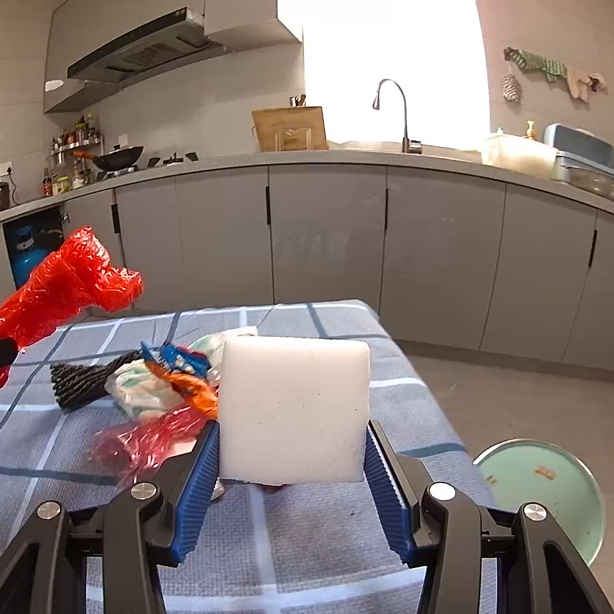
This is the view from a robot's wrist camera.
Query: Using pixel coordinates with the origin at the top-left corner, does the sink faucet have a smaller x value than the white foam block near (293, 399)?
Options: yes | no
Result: no
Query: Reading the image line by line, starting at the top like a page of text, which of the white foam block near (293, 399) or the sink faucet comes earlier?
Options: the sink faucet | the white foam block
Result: the sink faucet
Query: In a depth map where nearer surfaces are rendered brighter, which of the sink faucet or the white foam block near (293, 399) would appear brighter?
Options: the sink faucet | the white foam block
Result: the white foam block
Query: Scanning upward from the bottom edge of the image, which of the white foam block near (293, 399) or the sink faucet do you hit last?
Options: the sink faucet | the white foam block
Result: the sink faucet
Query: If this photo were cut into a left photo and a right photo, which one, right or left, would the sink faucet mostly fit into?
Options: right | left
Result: right
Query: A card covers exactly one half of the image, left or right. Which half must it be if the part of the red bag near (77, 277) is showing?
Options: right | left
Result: right
